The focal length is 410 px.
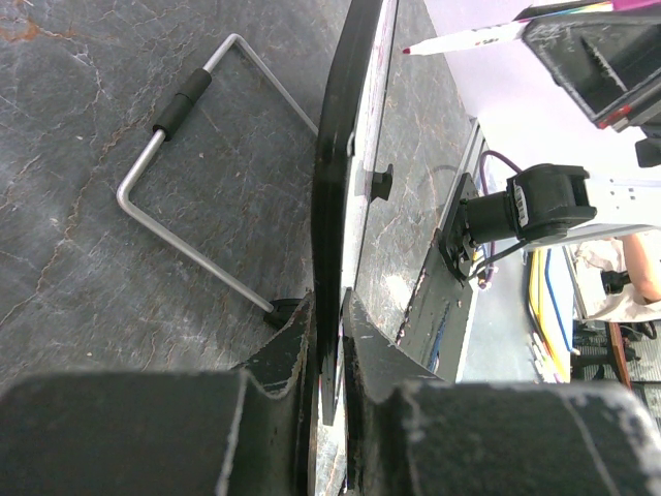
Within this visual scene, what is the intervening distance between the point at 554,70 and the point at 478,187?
0.43 meters

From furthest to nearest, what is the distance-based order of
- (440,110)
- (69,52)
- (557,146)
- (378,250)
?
(557,146), (440,110), (378,250), (69,52)

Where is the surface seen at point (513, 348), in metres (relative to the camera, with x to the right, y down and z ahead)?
(0.290, 0.164, 0.661)

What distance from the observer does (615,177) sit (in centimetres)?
47.5

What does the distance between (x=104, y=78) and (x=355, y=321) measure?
0.547ft

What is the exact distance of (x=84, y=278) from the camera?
0.539ft

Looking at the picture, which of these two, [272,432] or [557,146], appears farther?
[557,146]

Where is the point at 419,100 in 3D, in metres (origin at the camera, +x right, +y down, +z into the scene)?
(0.110, -0.196, 0.534)

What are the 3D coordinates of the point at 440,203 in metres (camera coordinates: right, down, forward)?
(0.134, -0.059, 0.522)

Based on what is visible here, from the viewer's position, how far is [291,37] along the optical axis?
32.0 cm

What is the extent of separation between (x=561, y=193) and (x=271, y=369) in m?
0.46

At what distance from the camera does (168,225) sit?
0.657ft

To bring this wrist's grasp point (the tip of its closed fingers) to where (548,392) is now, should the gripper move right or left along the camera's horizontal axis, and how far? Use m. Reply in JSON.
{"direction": "right", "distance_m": 0.021}

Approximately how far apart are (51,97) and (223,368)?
0.14 m

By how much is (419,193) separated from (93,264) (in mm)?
370

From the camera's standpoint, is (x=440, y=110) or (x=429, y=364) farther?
(x=440, y=110)

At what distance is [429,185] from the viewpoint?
0.50 m

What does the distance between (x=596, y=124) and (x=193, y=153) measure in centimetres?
26.2

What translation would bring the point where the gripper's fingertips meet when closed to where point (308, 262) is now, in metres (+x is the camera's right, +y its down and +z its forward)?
(-0.018, -0.010, 0.133)

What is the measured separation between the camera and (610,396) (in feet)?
0.11

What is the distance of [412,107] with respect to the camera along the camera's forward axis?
507 millimetres

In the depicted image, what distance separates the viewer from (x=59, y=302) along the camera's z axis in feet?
0.51

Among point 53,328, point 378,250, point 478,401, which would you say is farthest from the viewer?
point 378,250

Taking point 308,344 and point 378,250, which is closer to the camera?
point 308,344

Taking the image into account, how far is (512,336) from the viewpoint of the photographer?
0.67 meters

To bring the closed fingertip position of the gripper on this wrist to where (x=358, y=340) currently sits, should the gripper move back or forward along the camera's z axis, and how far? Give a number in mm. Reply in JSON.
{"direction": "back", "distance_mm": 42}

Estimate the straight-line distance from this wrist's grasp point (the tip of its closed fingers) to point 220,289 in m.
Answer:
0.09
